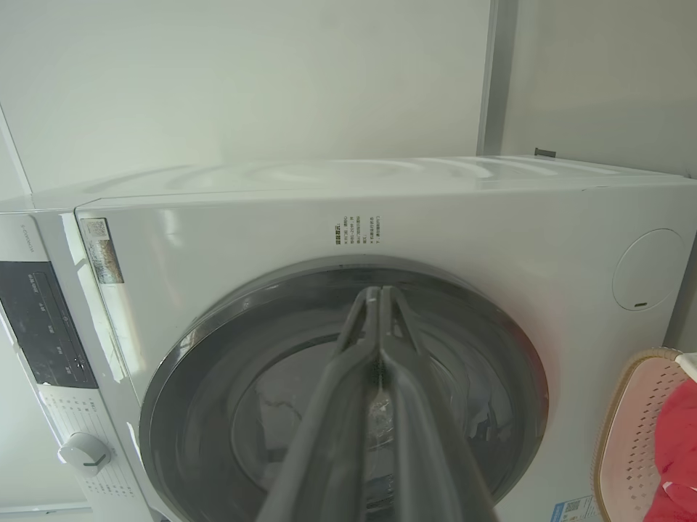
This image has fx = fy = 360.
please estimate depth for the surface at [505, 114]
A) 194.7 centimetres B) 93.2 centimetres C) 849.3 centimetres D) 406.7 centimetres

B) 93.2 centimetres

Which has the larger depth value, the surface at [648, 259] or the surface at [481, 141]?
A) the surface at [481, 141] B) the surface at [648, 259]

A) the surface at [481, 141]

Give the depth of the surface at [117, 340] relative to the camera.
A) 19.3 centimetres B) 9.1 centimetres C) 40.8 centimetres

C) 40.8 centimetres

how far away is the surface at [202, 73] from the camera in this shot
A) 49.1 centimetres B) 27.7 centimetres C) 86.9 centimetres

C) 86.9 centimetres

